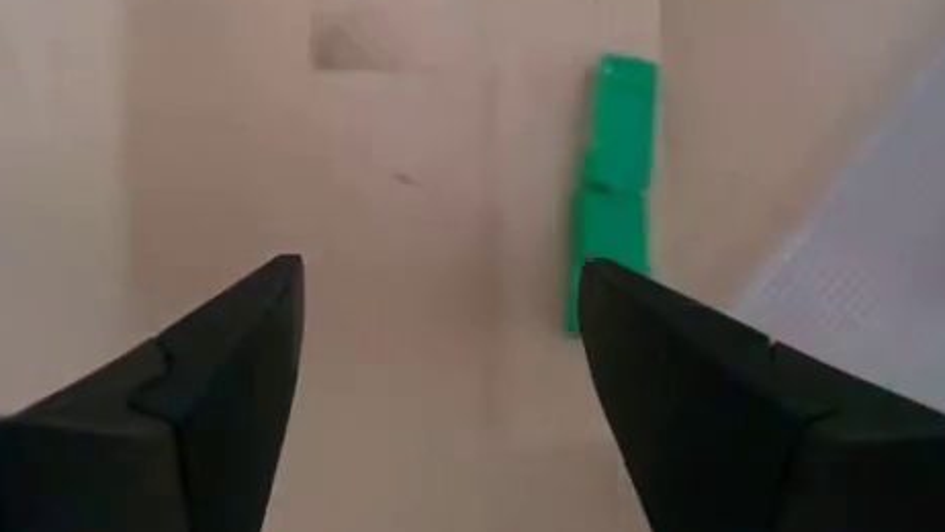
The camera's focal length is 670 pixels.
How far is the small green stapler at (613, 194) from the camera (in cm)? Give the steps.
Real size ≈ 2.0 cm
Endpoints: (574, 192), (649, 196)
Size in the image = √((649 − 574)² + (196 − 192)²) = 75 px
Depth = focal length × real size ÷ size in the image = 670 × 2.0 ÷ 75 = 17.9 cm
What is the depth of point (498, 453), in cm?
17.6
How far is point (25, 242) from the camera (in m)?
0.16
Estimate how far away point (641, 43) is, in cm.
18.1
